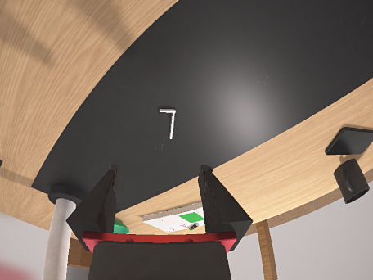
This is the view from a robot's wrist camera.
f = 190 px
What lateral offset do the fingertips have to make up to be aligned with the mug (inches)? No need to be exact. right: 17 in
whats the distance to the book from the gripper fingers
[inches] No need to be exact. 13 in
how far ahead along the gripper direction is the phone
[inches] No need to be exact. 3 in
How far is the hex key beyond where the jaws currently end, along the gripper axis (inches)? No need to be exact. 3 in
